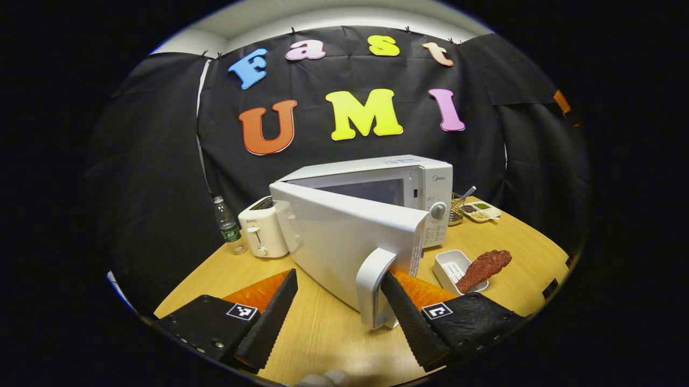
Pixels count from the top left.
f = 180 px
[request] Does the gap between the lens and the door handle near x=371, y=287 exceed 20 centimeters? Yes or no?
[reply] No
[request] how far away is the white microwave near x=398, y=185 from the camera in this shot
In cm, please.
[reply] About 40.5 centimeters
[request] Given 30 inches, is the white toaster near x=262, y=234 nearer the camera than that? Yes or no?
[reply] Yes
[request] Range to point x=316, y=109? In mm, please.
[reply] About 710 millimeters
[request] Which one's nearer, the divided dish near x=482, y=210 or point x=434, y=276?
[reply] Point x=434, y=276
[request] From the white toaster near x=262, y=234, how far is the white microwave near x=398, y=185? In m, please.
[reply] About 0.376 meters
